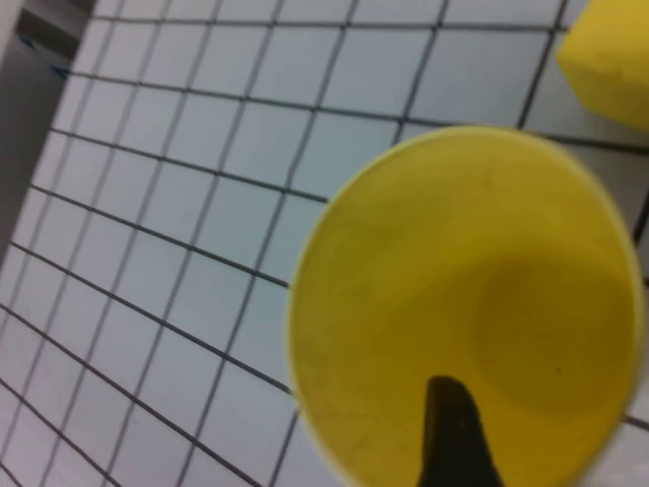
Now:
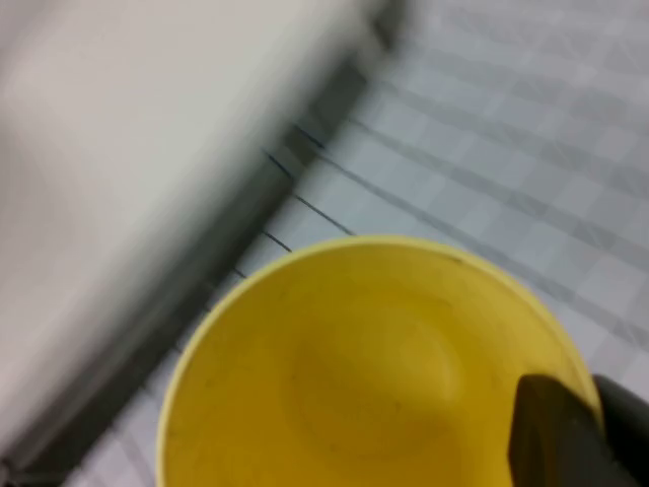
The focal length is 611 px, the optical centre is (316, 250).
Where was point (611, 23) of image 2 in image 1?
out of view
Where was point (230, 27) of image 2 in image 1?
out of view
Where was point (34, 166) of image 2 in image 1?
out of view
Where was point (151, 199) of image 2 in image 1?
out of view
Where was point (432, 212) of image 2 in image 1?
[171, 79]
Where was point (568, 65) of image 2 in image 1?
out of view
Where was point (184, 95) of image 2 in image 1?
out of view
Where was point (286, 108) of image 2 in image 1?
out of view
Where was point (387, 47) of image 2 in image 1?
out of view
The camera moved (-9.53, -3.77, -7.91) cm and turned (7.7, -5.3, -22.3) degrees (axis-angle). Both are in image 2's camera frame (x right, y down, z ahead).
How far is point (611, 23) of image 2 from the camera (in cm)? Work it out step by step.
In image 1: out of view, so can't triangulate
Estimated depth ≈ 42.1 cm
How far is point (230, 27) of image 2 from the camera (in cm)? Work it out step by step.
In image 1: out of view, so can't triangulate
Estimated depth ≈ 59.4 cm
